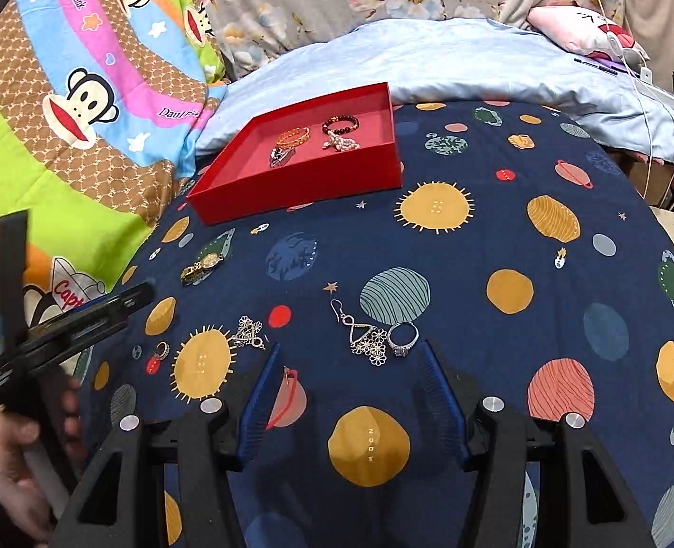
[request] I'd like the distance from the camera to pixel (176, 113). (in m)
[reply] Somewhere near 0.561 m.
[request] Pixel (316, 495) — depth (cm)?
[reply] Roughly 13.0 cm from the viewpoint.
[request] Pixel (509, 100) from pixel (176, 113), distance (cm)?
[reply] approx 71.0 cm
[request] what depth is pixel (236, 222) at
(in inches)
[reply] It's 12.6 in away.
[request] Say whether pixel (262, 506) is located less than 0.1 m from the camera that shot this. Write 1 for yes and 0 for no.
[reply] 0
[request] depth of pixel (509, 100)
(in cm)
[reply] About 35.8 cm.
